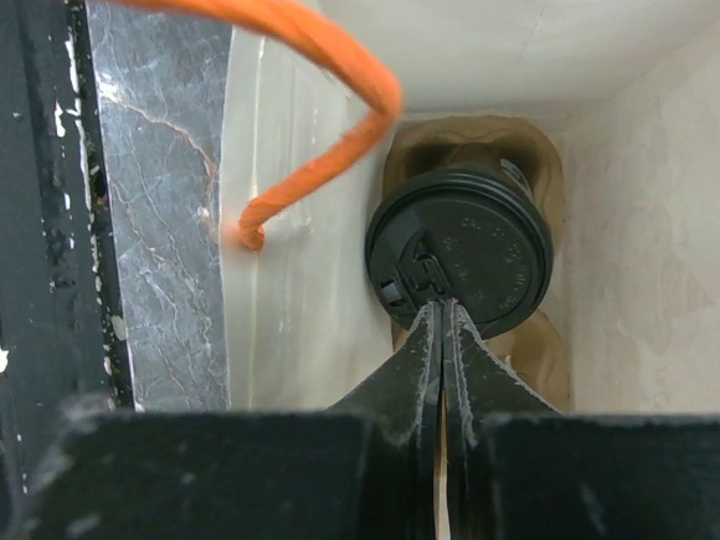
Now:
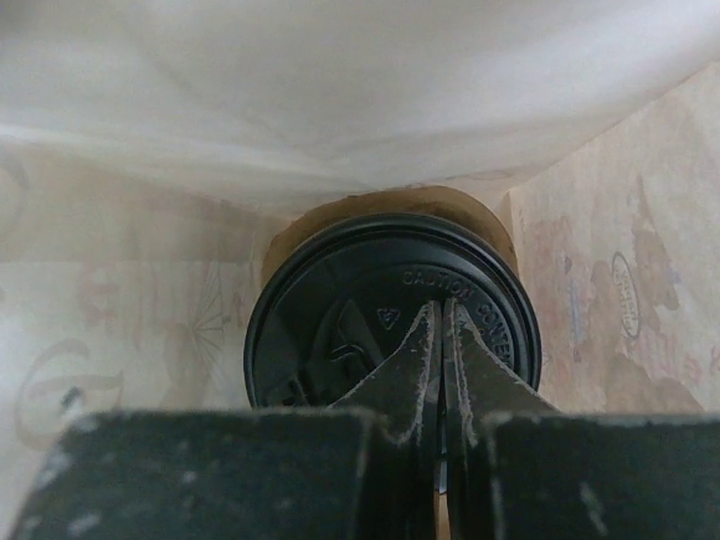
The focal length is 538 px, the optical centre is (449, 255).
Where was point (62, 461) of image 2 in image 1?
on the gripper
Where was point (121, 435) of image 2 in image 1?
on the gripper
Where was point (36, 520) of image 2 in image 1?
on the gripper
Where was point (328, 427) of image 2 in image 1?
on the gripper
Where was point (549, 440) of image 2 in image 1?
on the gripper
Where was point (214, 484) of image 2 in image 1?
on the gripper
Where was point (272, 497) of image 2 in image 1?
on the gripper
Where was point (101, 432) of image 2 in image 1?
on the gripper
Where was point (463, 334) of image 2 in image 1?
on the gripper
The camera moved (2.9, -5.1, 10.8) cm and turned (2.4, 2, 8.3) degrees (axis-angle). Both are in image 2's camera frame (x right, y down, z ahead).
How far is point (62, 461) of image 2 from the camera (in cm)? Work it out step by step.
In image 1: it moves with the camera, so can't triangulate
Depth ~ 3.2 cm
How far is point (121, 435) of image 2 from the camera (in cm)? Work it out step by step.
In image 1: it moves with the camera, so can't triangulate
Depth ~ 3.3 cm
